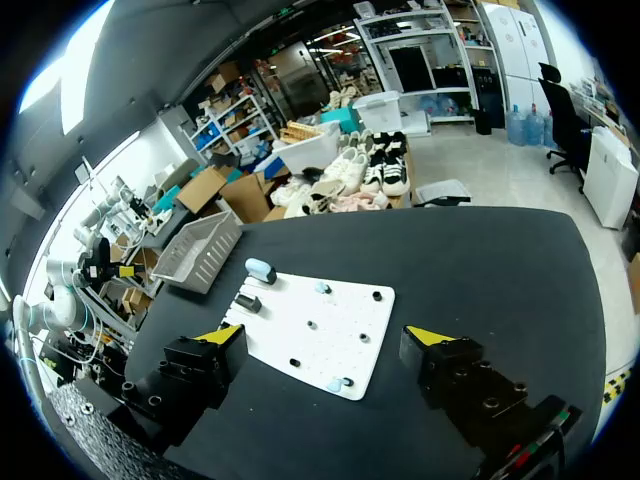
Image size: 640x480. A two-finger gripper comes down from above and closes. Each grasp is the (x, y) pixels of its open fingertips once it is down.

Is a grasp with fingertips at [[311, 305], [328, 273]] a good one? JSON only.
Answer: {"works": true}

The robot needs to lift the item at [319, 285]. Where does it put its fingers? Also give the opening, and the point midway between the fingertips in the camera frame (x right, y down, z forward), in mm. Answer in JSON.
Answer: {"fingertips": [[319, 299], [327, 280]], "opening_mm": 35, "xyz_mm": [-1, 60, 322]}

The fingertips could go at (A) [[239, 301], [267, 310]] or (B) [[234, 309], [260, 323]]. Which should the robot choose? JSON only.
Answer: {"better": "A", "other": "slips"}

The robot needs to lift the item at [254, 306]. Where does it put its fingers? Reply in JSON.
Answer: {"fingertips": [[246, 318], [257, 293]]}

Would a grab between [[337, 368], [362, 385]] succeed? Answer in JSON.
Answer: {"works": false, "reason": "slips"}

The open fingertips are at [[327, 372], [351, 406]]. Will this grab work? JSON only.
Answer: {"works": true}

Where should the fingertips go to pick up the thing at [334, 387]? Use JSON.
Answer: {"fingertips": [[331, 376], [356, 392]]}

